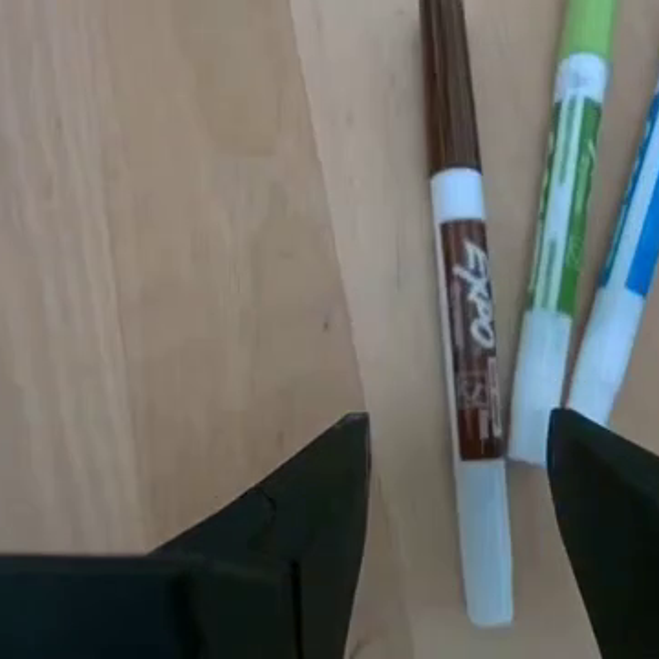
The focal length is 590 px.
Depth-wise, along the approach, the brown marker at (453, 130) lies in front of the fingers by 0.04 m.
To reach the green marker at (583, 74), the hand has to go right.
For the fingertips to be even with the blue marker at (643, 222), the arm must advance 0.03 m.
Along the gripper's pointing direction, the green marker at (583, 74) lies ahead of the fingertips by 0.05 m.
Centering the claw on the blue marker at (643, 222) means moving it 0.04 m right and 0.03 m up.
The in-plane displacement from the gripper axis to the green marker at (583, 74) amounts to 0.03 m right and 0.06 m up.
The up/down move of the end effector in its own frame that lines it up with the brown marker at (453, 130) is 0.05 m up.
